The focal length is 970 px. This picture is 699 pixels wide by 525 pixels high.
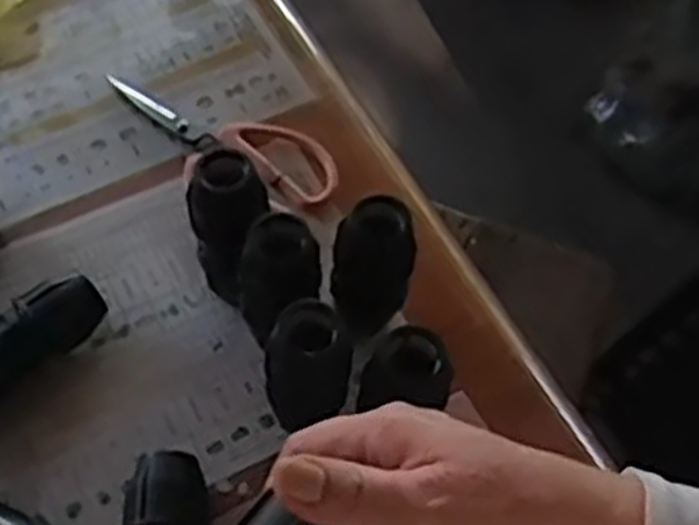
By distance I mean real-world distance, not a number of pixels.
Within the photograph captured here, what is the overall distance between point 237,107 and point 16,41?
188 mm

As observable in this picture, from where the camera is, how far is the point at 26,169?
67.6 cm

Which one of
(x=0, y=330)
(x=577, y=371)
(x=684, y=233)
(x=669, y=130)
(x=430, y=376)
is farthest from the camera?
(x=684, y=233)

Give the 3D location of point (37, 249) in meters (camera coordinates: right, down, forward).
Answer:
(-0.209, -0.009, 0.638)

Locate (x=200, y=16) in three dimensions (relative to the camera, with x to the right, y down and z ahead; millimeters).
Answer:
(-116, -192, 753)

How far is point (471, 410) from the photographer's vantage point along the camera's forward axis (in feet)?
1.989

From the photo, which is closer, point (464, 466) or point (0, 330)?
point (464, 466)

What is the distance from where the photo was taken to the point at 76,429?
0.581 meters

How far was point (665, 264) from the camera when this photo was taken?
6.020ft

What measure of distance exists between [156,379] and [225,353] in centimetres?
4.6

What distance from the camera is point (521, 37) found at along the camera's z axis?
1.933 m

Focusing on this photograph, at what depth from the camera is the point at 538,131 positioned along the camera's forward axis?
198.8cm

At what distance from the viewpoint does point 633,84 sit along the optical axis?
1.581 metres

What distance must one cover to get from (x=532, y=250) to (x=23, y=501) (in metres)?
0.760

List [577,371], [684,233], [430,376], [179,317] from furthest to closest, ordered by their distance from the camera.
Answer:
[684,233] > [577,371] > [179,317] > [430,376]

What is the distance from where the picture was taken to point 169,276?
0.636 metres

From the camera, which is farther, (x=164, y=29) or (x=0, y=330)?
(x=164, y=29)

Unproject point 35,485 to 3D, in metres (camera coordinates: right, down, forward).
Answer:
(-0.186, 0.132, 0.564)

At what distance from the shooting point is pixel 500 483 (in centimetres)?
32.9

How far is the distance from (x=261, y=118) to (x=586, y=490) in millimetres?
443

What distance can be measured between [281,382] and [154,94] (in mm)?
285

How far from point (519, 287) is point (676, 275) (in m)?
0.722

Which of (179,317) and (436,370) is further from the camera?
(179,317)
